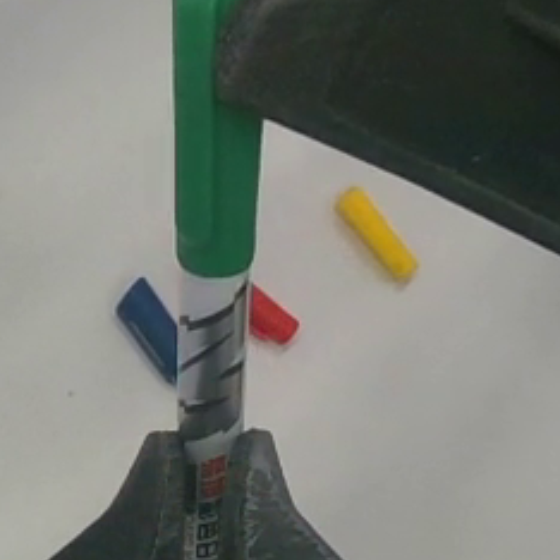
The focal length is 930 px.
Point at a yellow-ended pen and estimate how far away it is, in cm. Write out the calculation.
Position in the image: (357, 209)
Endpoints: (343, 192), (409, 277)
Size in pixels = sqrt((409 - 343)^2 + (277 - 192)^2) = 108 px
Actual size: about 4.3 cm
Distance = focal length * actual size / size in pixels = 930 * 4.3 / 108 = 37.0 cm
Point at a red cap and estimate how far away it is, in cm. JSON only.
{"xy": [271, 324], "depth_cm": 33.3}
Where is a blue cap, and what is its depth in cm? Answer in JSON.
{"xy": [140, 309], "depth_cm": 31.2}
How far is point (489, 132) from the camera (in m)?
0.116
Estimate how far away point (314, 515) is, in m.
0.323
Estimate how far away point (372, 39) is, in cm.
10.8
